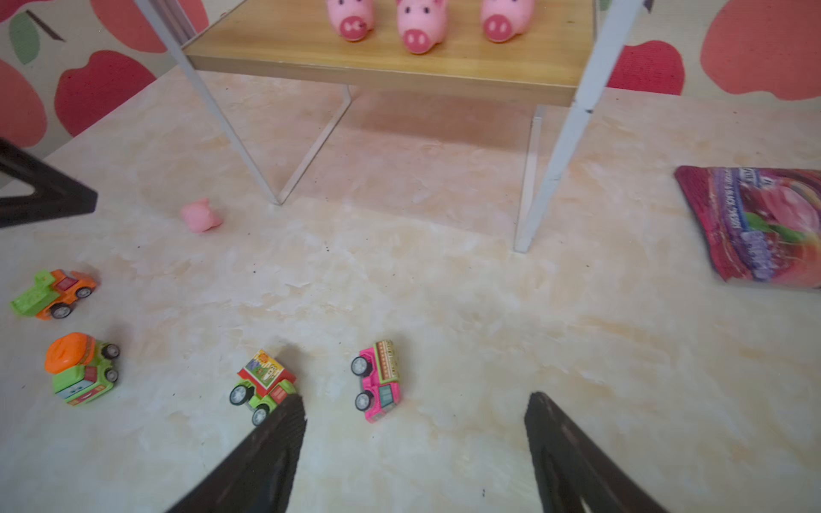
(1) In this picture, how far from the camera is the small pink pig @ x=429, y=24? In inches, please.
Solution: 7 in
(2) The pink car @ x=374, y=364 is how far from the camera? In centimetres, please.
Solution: 22 cm
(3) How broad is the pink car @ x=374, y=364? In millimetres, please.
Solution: 28 mm
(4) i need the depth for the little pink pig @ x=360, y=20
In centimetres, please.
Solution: 19 cm
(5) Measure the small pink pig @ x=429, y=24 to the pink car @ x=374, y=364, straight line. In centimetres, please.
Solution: 22 cm
